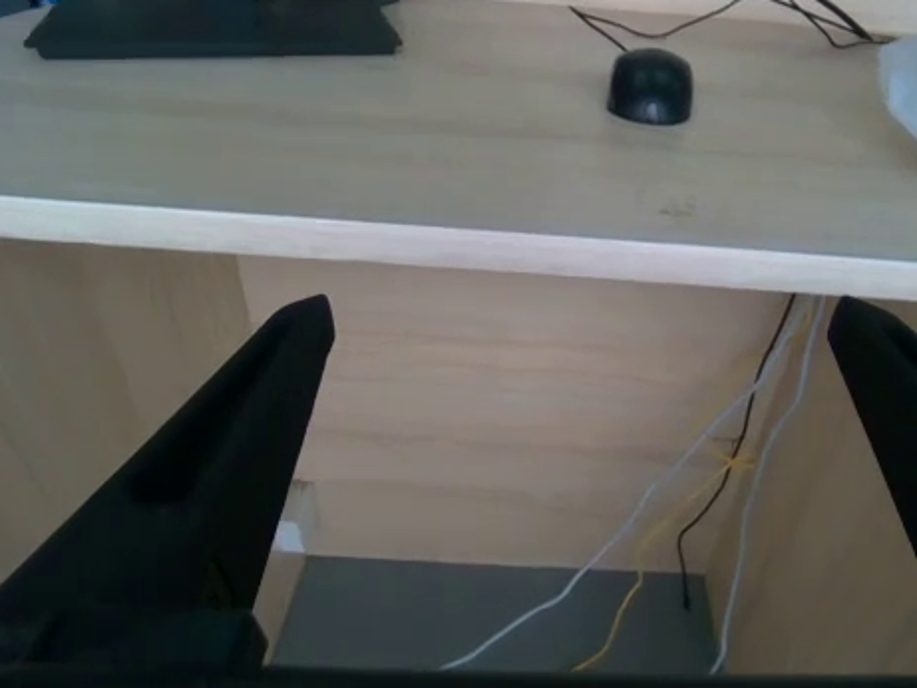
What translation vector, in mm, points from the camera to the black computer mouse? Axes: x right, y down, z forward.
(68, -150, 370)
